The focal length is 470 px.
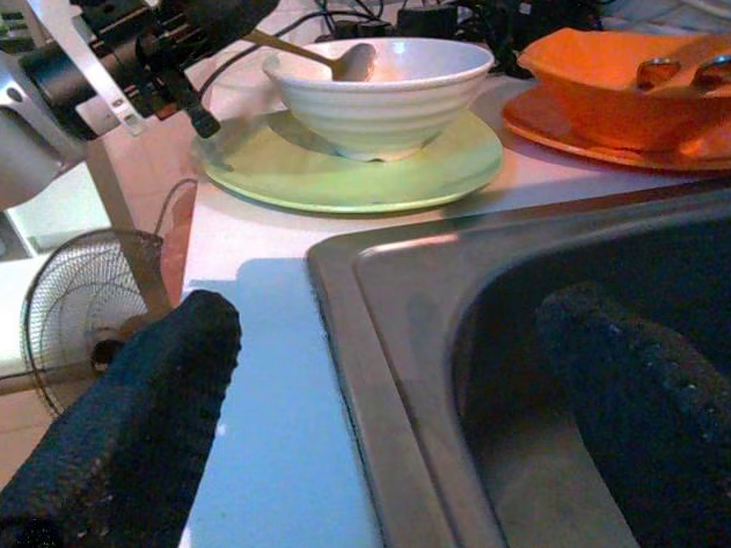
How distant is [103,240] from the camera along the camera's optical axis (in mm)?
876

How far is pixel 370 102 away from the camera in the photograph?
0.876 ft

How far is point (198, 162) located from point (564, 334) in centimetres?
30.7

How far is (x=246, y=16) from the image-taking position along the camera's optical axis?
24.4 cm

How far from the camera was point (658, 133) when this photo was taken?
310 millimetres

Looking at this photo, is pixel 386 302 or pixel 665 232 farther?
pixel 665 232

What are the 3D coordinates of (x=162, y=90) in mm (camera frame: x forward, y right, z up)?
(243, -107, 97)

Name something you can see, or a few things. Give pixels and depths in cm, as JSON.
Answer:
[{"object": "brass-coloured spoon", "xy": [356, 61], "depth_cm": 36.6}]

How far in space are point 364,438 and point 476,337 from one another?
3.66 inches

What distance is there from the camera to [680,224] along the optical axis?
26.9 centimetres

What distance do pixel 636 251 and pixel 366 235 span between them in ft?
0.516

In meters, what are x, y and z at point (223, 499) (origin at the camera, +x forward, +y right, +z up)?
(0.141, -0.043, -0.069)

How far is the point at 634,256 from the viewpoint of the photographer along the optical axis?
0.883 ft

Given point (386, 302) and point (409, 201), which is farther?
point (409, 201)

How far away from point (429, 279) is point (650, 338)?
151 mm

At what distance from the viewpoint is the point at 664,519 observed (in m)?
0.067

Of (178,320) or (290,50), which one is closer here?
(178,320)

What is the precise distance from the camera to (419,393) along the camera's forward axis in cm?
17.0
